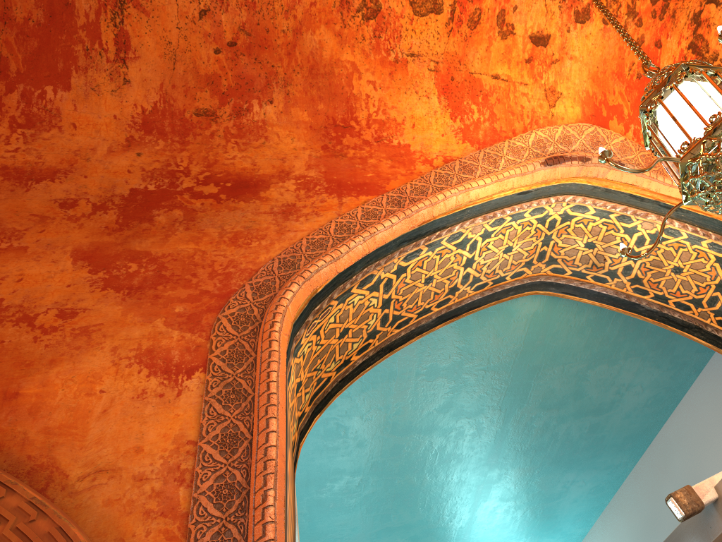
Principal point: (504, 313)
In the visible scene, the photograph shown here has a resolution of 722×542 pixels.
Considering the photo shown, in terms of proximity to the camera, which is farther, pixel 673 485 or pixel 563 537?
pixel 563 537

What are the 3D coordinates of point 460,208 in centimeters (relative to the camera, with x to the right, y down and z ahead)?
(-28, -64, 364)

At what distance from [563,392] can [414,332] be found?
8.01 feet

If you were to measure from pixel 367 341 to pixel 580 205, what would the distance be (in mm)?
1745

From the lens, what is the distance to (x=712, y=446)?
21.1 ft

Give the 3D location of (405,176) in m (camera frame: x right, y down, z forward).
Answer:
(-0.63, -0.84, 3.67)

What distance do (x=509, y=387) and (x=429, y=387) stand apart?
2.66ft

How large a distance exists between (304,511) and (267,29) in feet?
16.6

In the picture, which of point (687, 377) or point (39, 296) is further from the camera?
point (687, 377)

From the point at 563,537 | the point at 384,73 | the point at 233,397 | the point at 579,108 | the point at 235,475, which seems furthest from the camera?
the point at 563,537

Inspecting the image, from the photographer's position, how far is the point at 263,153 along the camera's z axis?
3466 mm

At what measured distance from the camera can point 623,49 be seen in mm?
4276

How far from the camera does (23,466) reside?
205 cm

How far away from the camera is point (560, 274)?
4.74 meters

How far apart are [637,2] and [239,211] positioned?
298 cm

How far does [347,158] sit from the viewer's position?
3619 mm

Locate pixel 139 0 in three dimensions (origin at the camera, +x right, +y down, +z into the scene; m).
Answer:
(-2.07, -1.75, 3.35)

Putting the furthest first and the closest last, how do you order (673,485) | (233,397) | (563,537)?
(563,537) > (673,485) > (233,397)

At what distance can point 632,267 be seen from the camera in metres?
4.60

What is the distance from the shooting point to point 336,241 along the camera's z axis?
10.2ft

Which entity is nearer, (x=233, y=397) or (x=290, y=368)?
(x=233, y=397)

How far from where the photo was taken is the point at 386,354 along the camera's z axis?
4100 mm

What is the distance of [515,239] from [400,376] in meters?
1.83
